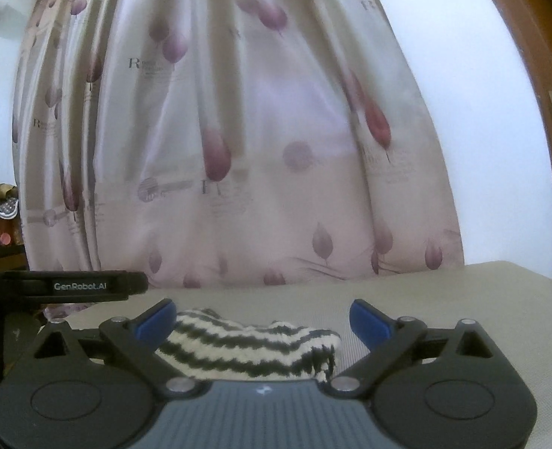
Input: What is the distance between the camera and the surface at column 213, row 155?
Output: Approximately 67.0 cm.
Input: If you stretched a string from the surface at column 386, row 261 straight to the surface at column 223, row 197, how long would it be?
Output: Approximately 44.5 cm.
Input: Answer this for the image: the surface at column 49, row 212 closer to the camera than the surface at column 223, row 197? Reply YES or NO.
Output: NO.
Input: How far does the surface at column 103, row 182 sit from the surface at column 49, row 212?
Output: Approximately 40.5 cm.
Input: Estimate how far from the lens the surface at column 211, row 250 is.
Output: Approximately 76.0 cm.
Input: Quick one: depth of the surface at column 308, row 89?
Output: Approximately 66.7 cm.
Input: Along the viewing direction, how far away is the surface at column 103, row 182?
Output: Approximately 74.1 cm.
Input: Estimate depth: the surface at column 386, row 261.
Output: Approximately 67.4 cm.
